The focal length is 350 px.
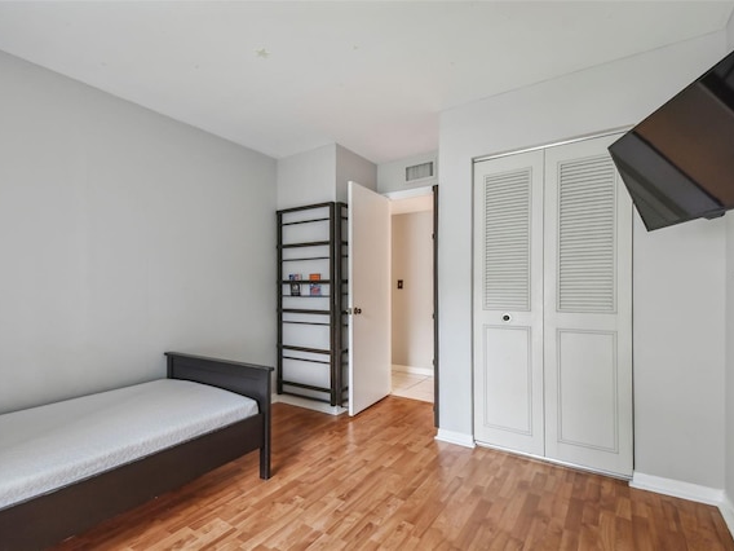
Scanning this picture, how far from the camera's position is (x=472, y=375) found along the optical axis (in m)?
2.66

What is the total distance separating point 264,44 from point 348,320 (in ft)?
7.36

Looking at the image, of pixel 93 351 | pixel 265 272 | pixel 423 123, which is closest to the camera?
pixel 93 351

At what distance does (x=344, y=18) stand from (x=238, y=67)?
80 cm

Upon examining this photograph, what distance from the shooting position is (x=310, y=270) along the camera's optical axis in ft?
11.6

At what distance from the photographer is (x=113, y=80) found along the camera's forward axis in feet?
7.63

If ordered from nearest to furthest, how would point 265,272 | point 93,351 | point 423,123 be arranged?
1. point 93,351
2. point 423,123
3. point 265,272

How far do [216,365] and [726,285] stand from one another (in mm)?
3064

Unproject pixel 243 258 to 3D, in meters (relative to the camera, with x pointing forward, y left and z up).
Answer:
(3.41, 1.20, 0.17)

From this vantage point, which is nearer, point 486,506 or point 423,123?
point 486,506

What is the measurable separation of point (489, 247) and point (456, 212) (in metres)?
0.36

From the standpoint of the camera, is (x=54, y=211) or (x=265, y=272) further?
(x=265, y=272)

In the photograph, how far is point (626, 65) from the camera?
2.13 m

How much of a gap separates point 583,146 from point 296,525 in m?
2.78

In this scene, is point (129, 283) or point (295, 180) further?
point (295, 180)

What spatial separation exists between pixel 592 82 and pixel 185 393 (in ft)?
10.7

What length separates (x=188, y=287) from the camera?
116 inches

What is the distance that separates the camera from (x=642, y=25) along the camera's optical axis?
1.86 meters

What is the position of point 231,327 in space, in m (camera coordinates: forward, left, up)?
(3.28, 1.26, -0.49)

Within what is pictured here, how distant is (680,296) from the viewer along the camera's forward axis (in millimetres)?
1999

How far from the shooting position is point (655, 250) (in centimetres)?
206

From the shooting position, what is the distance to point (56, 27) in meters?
1.85

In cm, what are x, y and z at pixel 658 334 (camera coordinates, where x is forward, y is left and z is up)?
(205, -170, -34)
